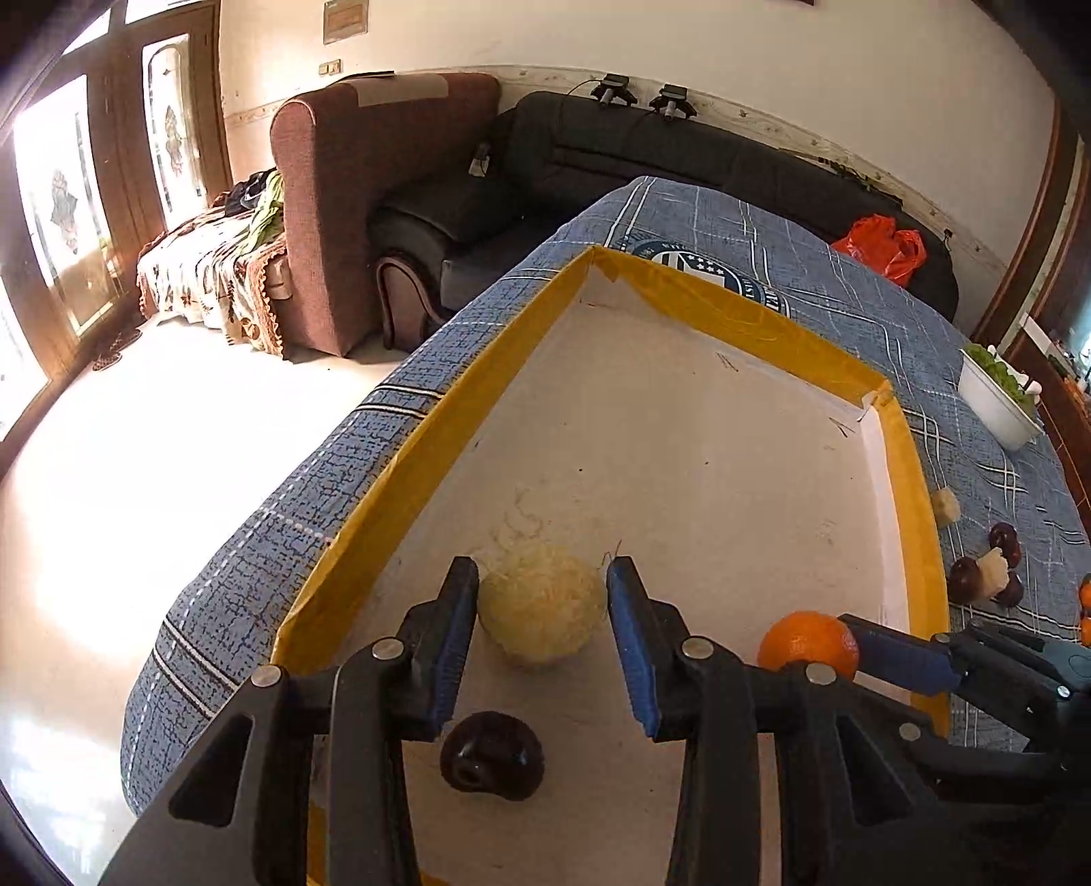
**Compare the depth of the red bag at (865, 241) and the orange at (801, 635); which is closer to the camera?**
orange

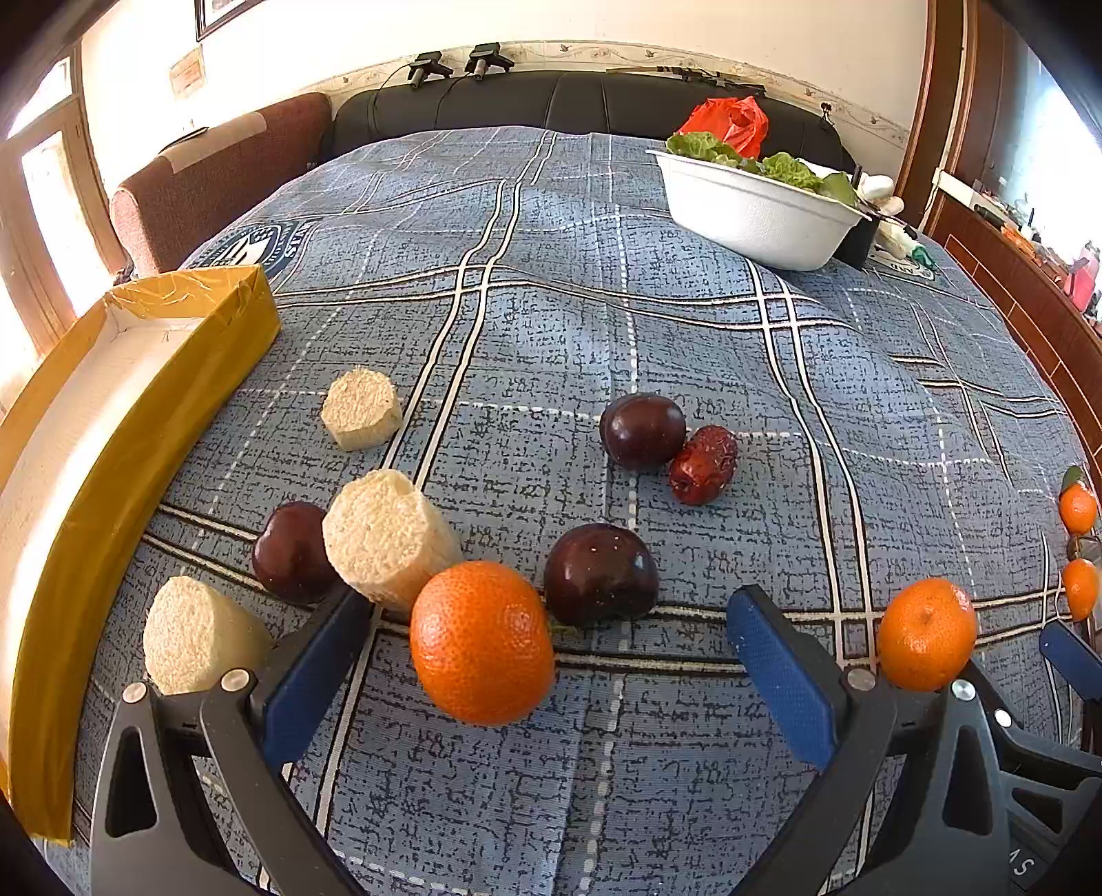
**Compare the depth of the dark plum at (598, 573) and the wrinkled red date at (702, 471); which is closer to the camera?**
dark plum

